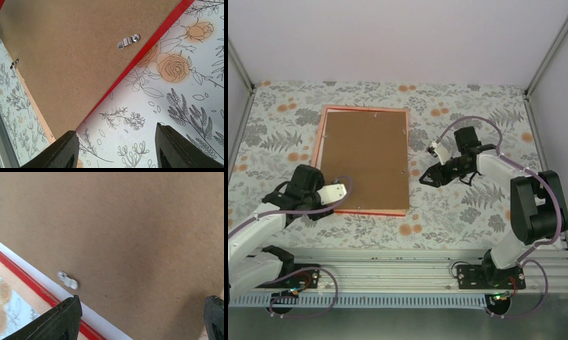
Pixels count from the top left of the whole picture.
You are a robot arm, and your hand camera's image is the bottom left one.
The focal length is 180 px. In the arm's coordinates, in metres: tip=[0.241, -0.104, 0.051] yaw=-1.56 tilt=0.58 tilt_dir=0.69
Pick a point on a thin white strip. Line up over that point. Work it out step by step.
Thin white strip: pixel (103, 326)
Going straight down, the gripper lands at: (154, 294)
Gap right in the image: about -0.048 m
Gap up in the image: about -0.034 m
Image right, in the arm's axes = (cos(yaw), sin(yaw)) = (cos(-1.56), sin(-1.56)) = (0.011, -1.000)
Image up, in the arm's axes = (-sin(yaw), cos(yaw)) = (1.000, 0.011)
Move = gap right * image right + gap up * image up = -0.048 * (0.011, -1.000) + (-0.034) * (1.000, 0.011) = (-0.035, 0.048) m
Goal = tip + move = (0.241, -0.104) + (-0.035, 0.048) = (0.206, -0.056) m
Length of the move = sqrt((-0.035)^2 + 0.048^2) = 0.059 m
Lined up before the move (within 0.02 m)? 0.059 >= 0.02, so no
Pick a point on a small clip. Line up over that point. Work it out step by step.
Small clip: pixel (68, 280)
Going straight down, the gripper lands at: (154, 294)
Gap right in the image: about -0.078 m
Gap up in the image: about 0.004 m
Image right, in the arm's axes = (cos(yaw), sin(yaw)) = (cos(-1.56), sin(-1.56)) = (0.011, -1.000)
Image up, in the arm's axes = (-sin(yaw), cos(yaw)) = (1.000, 0.011)
Move = gap right * image right + gap up * image up = -0.078 * (0.011, -1.000) + 0.004 * (1.000, 0.011) = (0.003, 0.078) m
Goal = tip + move = (0.241, -0.104) + (0.003, 0.078) = (0.244, -0.026) m
Length of the move = sqrt(0.003^2 + 0.078^2) = 0.078 m
Lined up before the move (within 0.02 m)? 0.078 >= 0.02, so no
